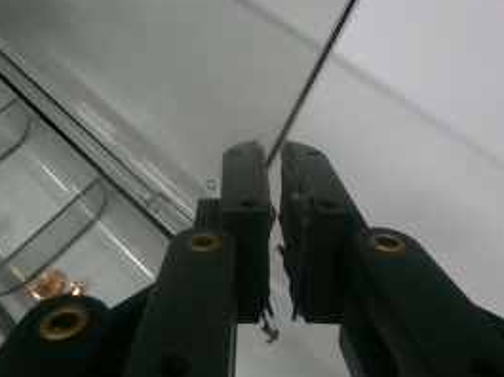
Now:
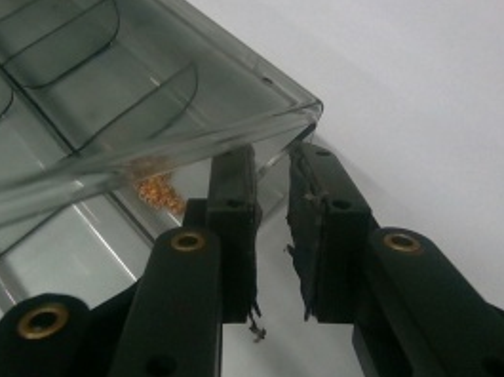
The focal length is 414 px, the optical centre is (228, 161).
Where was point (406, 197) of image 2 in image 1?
hidden
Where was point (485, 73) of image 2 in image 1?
[399, 152]
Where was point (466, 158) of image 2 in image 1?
hidden
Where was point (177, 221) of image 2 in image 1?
hidden
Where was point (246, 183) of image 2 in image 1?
on the gripper
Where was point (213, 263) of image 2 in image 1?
on the gripper
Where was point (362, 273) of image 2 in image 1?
on the gripper
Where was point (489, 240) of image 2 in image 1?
hidden
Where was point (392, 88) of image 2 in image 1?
hidden
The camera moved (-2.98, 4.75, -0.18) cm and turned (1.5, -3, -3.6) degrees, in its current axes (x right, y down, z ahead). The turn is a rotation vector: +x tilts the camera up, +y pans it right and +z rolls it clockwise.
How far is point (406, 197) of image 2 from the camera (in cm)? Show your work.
Match in image 1: hidden, so can't triangulate
Depth: about 16.4 cm
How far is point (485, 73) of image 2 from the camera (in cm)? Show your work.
Match in image 1: (399, 152)
Lens distortion: small
Corrected for the turn = (399, 152) rotated by (-1.5, 3, 3.6) degrees = (425, 174)
Disparity in y = 174 - 73 = 101 px
Pixels from centre = 174 - 161 = 13 px
Depth = (focal length * move down - pixels from centre * move ahead) / disparity = (414 * 4.75 - 13 * (-0.18)) / 101 = (1966.5 - (-2.34)) / 101 = 1968.84 / 101 = 19.5 cm
